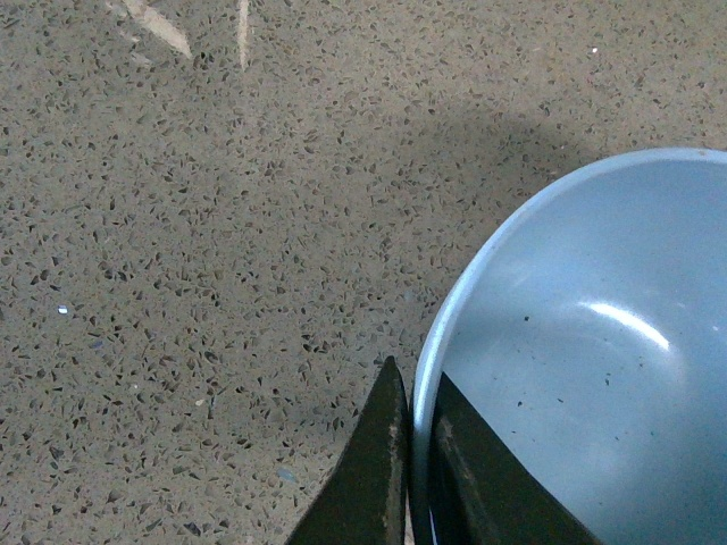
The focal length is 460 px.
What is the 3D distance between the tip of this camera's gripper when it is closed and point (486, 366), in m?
0.036

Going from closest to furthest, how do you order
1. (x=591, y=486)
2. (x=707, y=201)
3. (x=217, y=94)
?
(x=707, y=201), (x=591, y=486), (x=217, y=94)

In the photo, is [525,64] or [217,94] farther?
[525,64]

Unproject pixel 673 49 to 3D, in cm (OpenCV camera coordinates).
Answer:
(13.3, -9.9, 19.3)

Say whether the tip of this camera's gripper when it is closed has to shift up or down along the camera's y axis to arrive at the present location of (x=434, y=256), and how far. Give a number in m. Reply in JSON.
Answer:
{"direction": "up", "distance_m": 0.029}

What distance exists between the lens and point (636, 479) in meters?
0.130

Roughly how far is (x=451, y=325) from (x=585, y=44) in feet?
0.537

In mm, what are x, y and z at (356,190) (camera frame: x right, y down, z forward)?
(-2, -30, 153)

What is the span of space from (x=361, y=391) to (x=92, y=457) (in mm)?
77

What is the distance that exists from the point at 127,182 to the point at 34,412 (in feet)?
0.233

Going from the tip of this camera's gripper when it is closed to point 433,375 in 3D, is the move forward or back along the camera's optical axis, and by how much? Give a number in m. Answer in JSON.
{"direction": "back", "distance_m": 0.019}

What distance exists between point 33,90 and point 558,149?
18.1 centimetres

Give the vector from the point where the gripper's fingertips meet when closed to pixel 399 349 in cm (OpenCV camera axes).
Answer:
(0.3, 0.1, 4.2)

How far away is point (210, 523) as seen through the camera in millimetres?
125

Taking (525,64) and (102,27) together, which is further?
(525,64)

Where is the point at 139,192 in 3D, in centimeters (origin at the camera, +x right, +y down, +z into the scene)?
(-7.0, -2.7, 14.0)

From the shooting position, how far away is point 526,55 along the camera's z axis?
17.8 cm

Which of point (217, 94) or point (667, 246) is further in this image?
point (217, 94)

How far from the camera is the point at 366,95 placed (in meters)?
0.161

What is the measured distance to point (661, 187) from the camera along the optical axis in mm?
105

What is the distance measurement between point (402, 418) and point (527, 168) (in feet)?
0.402

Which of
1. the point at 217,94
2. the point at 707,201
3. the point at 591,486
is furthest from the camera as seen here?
the point at 217,94

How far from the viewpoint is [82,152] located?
14.0 cm

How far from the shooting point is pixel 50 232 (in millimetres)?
133

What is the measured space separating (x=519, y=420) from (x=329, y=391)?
56 millimetres

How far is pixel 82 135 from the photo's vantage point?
0.463 feet

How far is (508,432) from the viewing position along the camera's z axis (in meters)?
0.129
